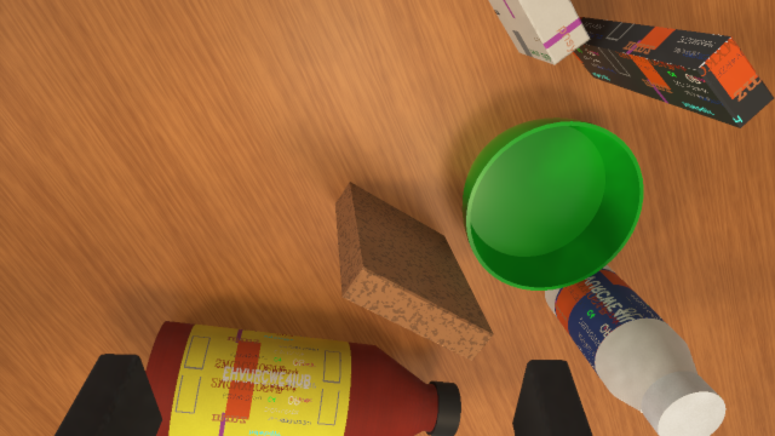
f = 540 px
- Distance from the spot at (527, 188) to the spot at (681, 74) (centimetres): 11.7 cm
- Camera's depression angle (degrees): 65°
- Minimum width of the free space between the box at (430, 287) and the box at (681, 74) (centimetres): 11.3 cm
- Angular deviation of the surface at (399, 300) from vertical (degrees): 90°
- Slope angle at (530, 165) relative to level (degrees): 0°
